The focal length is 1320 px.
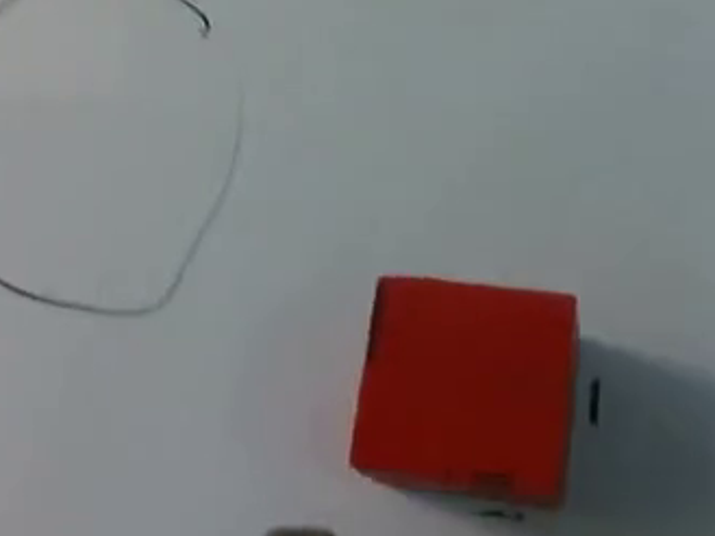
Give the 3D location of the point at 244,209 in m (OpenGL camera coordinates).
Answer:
(-0.034, 0.018, -0.397)

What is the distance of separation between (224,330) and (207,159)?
5.6cm

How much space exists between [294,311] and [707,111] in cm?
13.2

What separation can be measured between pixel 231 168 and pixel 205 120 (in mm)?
19

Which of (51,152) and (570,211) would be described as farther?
(51,152)

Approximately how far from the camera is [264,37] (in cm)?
41.5

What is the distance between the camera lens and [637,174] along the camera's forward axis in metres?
0.38

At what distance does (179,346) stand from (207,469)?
0.125ft

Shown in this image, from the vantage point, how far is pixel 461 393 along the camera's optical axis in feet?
1.02

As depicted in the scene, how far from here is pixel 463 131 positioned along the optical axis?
0.39m

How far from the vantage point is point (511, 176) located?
1.261ft

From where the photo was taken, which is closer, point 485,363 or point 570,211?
point 485,363

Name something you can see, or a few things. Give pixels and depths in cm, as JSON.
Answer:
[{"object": "red cube", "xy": [463, 389], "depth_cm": 31.2}]

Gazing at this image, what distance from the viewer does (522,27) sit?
400 millimetres

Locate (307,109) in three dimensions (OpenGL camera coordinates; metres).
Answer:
(-0.015, 0.049, -0.404)

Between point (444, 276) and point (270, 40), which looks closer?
point (444, 276)

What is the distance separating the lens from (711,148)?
1.231 ft

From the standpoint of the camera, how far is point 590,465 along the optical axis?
353 mm
